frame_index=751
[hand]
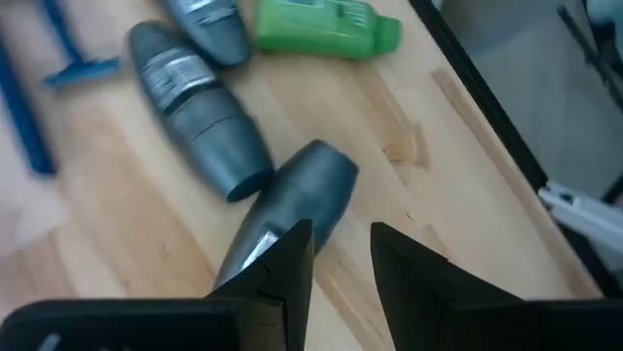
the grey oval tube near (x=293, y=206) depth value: 15.4 cm
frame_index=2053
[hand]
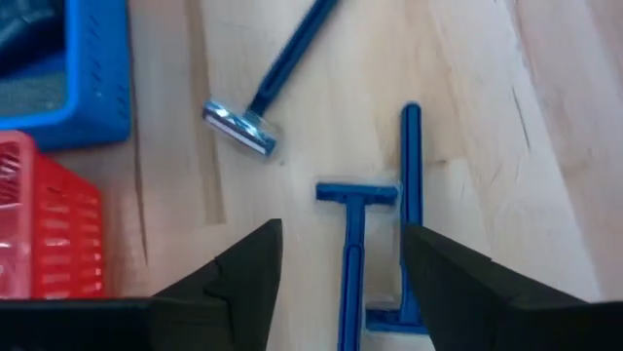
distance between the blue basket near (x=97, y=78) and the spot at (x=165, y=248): 8.5 cm
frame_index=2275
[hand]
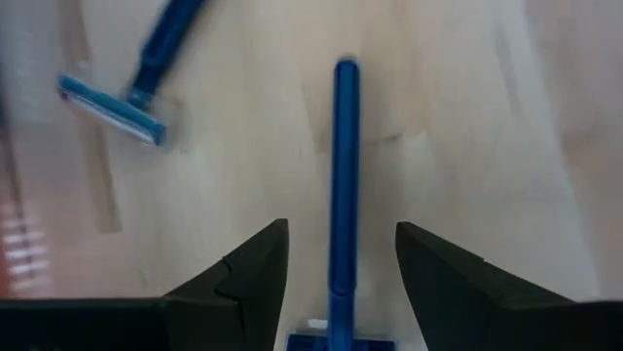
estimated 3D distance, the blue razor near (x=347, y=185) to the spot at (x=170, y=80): 9.0 cm
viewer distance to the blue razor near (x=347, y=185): 10.9 cm
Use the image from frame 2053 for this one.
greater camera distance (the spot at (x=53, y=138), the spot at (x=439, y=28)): the spot at (x=439, y=28)
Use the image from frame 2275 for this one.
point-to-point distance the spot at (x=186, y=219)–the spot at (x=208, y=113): 4.5 cm
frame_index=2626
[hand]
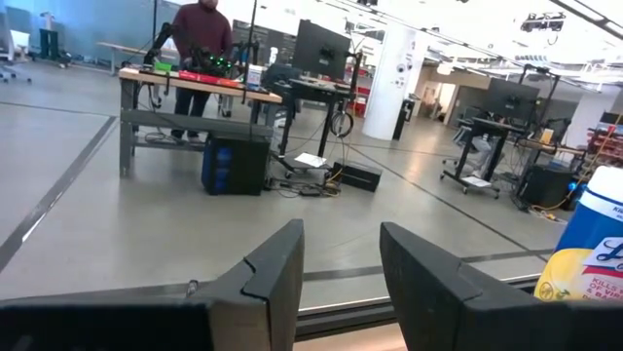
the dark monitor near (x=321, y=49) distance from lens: 302.8 cm
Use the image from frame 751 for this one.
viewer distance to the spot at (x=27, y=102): 15.8 cm
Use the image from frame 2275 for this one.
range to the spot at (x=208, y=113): 13.3 cm
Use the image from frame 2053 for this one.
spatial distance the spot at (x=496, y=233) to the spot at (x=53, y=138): 21.6 cm
